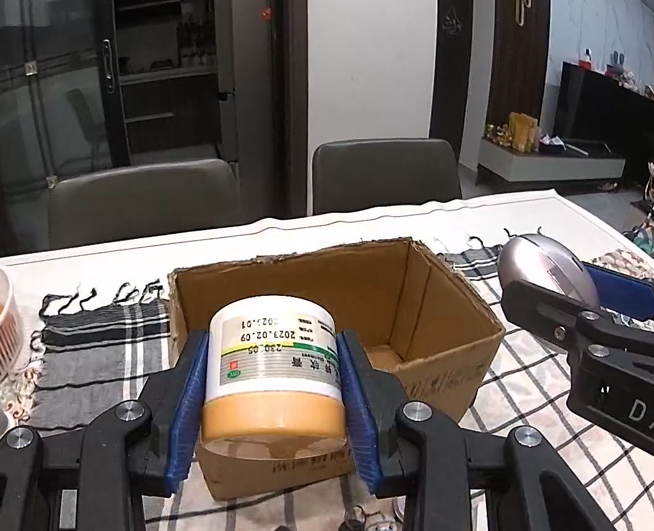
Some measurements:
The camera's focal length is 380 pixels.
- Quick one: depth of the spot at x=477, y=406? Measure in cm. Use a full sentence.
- The spot at x=477, y=406 lies at roughly 37.8 cm from the camera.
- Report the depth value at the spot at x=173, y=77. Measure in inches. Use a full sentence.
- The range from the camera to the spot at x=173, y=77 is 108.6 in.
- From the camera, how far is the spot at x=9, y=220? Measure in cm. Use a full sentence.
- The spot at x=9, y=220 sits 127.9 cm from the camera.
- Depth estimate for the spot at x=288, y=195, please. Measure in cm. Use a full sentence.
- Relative to the camera, the spot at x=288, y=195 sits at a depth of 161.2 cm.
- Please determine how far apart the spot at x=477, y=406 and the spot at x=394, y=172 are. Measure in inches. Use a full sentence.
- As the crow flies, the spot at x=477, y=406 to the spot at x=394, y=172 is 22.1 in.
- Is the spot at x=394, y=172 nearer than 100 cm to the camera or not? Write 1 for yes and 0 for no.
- 1
